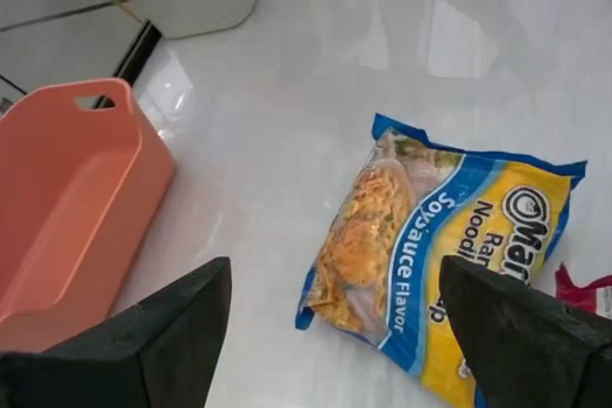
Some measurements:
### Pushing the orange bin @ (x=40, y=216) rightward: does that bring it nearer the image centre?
yes

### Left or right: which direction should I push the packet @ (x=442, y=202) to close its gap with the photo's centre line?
left

